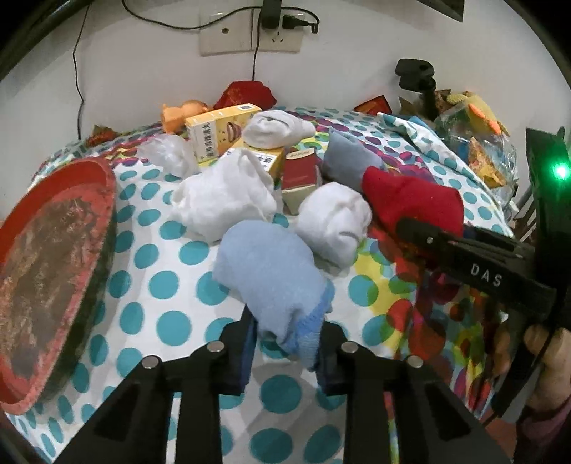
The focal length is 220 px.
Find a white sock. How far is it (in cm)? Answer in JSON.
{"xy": [332, 221], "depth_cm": 13.2}
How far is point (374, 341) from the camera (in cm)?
11.9
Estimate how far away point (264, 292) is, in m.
0.099
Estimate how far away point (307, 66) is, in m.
0.291
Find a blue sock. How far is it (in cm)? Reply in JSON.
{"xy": [271, 271], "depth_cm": 10.3}
